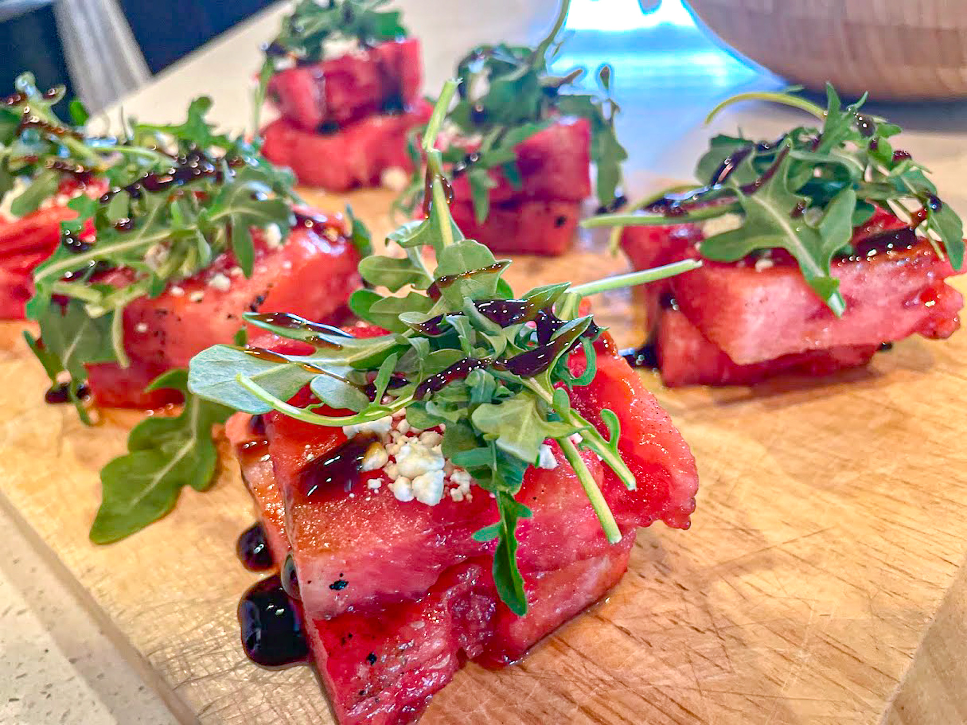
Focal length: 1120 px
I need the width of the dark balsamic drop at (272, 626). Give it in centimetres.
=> around 1.1 centimeters
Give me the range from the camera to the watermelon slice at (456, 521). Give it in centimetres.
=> around 18.1 centimeters
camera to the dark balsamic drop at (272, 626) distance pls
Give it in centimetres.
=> around 20.1 centimeters
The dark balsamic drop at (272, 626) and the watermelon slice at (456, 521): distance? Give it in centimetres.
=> around 4.5 centimeters
